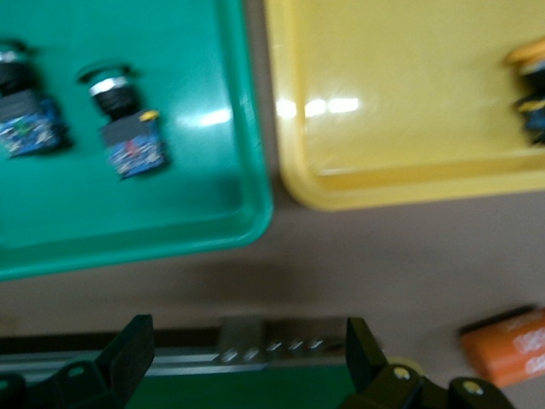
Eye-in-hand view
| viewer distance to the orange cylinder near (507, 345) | 27 cm |
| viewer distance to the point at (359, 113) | 26 cm |
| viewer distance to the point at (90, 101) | 25 cm |
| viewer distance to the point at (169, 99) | 25 cm |
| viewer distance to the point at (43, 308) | 28 cm |
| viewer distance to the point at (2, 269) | 25 cm |
